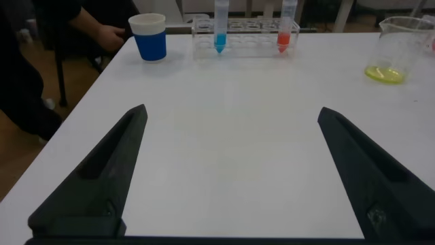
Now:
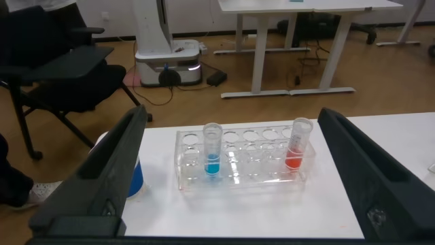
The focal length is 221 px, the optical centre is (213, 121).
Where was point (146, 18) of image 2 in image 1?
out of view
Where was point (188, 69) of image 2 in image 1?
hidden
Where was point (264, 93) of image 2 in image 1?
hidden
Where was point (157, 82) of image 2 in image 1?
hidden
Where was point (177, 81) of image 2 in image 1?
hidden
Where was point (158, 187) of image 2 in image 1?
[177, 59]
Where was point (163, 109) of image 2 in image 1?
hidden
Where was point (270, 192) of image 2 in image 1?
[264, 62]
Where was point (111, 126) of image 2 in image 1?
hidden
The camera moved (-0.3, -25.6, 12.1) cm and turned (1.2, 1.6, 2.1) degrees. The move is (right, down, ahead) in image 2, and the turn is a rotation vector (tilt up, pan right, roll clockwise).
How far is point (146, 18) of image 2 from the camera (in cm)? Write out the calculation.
In image 1: out of view, so can't triangulate
Estimated depth ≈ 172.7 cm
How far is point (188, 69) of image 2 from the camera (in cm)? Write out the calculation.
In image 1: hidden, so can't triangulate
Estimated depth ≈ 196.2 cm
